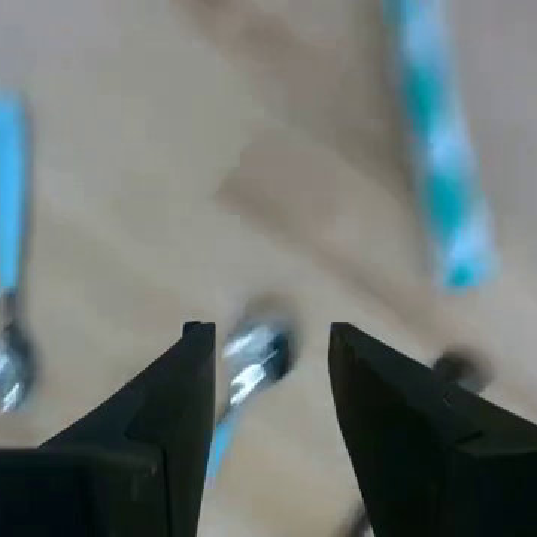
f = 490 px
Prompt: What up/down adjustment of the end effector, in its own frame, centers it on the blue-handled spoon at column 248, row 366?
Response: 60 millimetres down.

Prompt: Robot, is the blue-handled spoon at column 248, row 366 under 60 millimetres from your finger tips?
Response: No.

